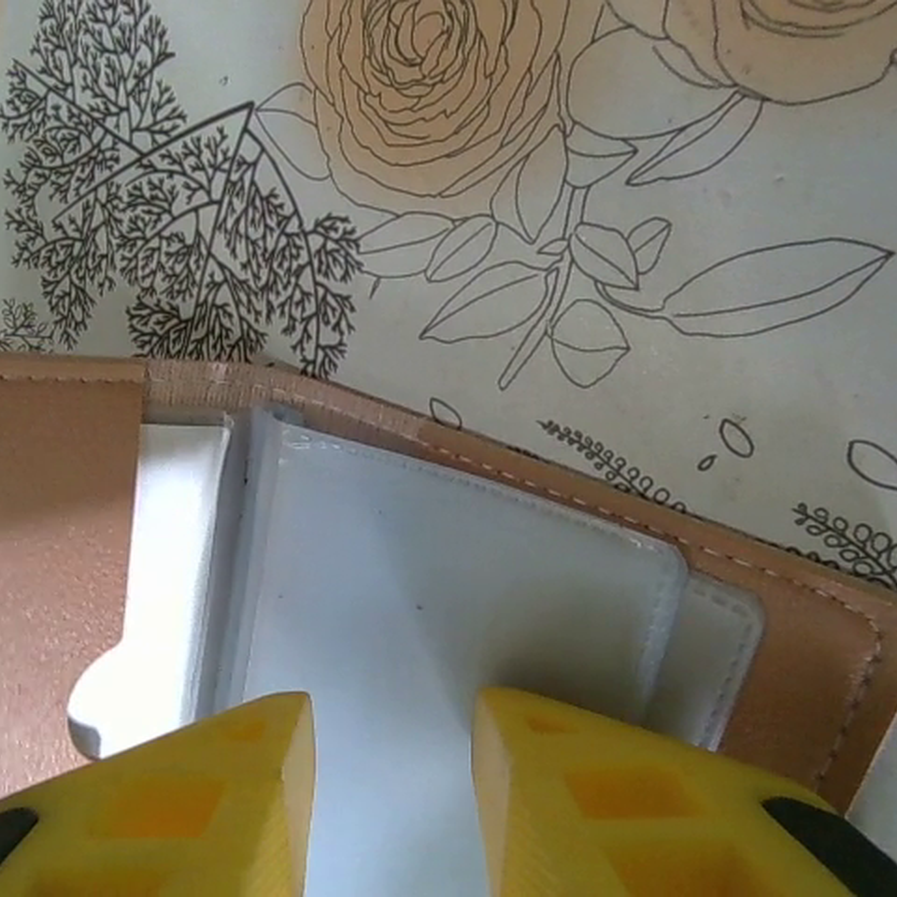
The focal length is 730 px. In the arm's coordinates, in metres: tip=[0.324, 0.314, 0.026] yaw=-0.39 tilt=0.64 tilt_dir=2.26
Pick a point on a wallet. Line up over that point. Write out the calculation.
Wallet: at (387, 561)
Spot straight below the gripper: (421, 704)
Error right in the image ≈ -0.005 m
Error up in the image ≈ 0.020 m
Image right, in the arm's axes = (cos(yaw), sin(yaw)) = (cos(-0.39), sin(-0.39)) = (0.925, -0.380)
Image up, in the arm's axes = (-sin(yaw), cos(yaw)) = (0.380, 0.925)
Move = error right * image right + error up * image up = -0.005 * (0.925, -0.380) + 0.020 * (0.380, 0.925) = (0.003, 0.020) m
Goal = tip + move = (0.324, 0.314) + (0.003, 0.020) = (0.327, 0.334) m
Distance to move = sqrt(0.003^2 + 0.020^2) = 0.02022 m
Lined up before moving (within 0.02 m)? 0.02022 >= 0.02, so no
